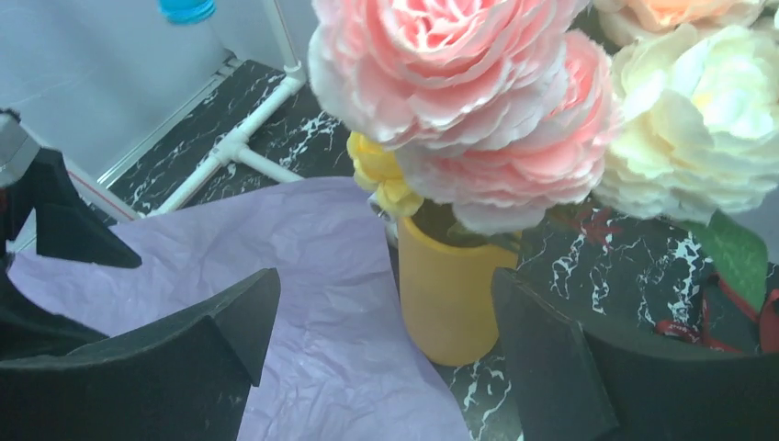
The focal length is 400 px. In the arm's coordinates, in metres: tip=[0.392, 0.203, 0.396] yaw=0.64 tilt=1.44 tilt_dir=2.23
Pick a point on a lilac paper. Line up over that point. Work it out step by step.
Lilac paper: at (350, 388)
Where the gripper would land: (415, 410)
Offset right in the picture: about -0.079 m
Offset up in the picture: about 0.026 m
Picture right, in the arm's axes = (cos(yaw), sin(yaw)) = (cos(0.64), sin(0.64)) = (0.802, 0.597)
Picture up, in the arm's axes = (-sin(yaw), cos(yaw)) = (-0.597, 0.802)
Move = offset right * picture right + offset up * picture up = -0.079 * (0.802, 0.597) + 0.026 * (-0.597, 0.802) = (-0.079, -0.026) m
Goal = tip + move = (0.392, 0.203) + (-0.079, -0.026) = (0.313, 0.177) m
Length of the move = sqrt((-0.079)^2 + (-0.026)^2) = 0.083 m
Already lined up (within 0.02 m)? 0.083 >= 0.02, so no
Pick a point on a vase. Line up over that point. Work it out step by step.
Vase: at (447, 271)
Where the gripper would land: (415, 410)
Offset right in the picture: about 0.037 m
Offset up in the picture: about 0.058 m
Picture right, in the arm's axes = (cos(yaw), sin(yaw)) = (cos(0.64), sin(0.64)) = (0.802, 0.597)
Picture up, in the arm's axes = (-sin(yaw), cos(yaw)) = (-0.597, 0.802)
Move = offset right * picture right + offset up * picture up = 0.037 * (0.802, 0.597) + 0.058 * (-0.597, 0.802) = (-0.005, 0.069) m
Goal = tip + move = (0.392, 0.203) + (-0.005, 0.069) = (0.387, 0.272) m
Length of the move = sqrt((-0.005)^2 + 0.069^2) = 0.069 m
Already lined up (within 0.02 m)? 0.069 >= 0.02, so no
